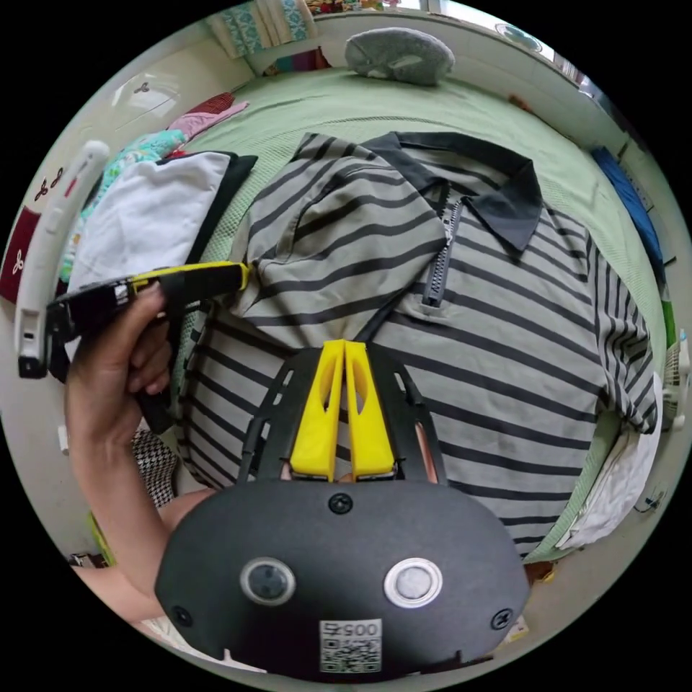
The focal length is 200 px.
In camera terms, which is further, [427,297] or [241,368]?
[241,368]

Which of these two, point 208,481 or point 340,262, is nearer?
point 340,262

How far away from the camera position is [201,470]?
20.4cm

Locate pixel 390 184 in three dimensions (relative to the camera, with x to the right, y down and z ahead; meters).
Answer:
(0.045, -0.179, 0.169)

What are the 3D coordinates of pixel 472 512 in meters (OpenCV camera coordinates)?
(0.035, 0.046, 0.039)

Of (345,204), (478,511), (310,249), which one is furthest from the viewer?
(310,249)

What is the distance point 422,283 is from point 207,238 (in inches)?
11.09

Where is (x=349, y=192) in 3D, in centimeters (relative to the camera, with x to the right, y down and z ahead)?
(0.2, -15.3, 15.8)

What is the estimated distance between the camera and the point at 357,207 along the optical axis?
16.1cm

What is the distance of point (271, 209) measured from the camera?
0.190 m

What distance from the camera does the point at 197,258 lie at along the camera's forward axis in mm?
210

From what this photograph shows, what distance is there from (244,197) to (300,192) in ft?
0.301

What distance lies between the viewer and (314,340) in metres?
0.174

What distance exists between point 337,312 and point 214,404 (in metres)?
0.173

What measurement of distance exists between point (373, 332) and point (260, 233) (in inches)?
6.34

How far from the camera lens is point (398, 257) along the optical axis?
16.9 cm

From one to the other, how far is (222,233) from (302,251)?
145 mm

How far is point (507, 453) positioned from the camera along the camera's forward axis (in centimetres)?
14.1

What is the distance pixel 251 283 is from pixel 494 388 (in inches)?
9.97

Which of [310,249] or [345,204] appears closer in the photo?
[345,204]

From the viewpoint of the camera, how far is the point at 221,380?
7.69 inches

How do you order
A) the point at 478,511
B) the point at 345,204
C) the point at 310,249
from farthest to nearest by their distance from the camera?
the point at 310,249 → the point at 345,204 → the point at 478,511

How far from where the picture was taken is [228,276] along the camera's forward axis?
0.508 ft
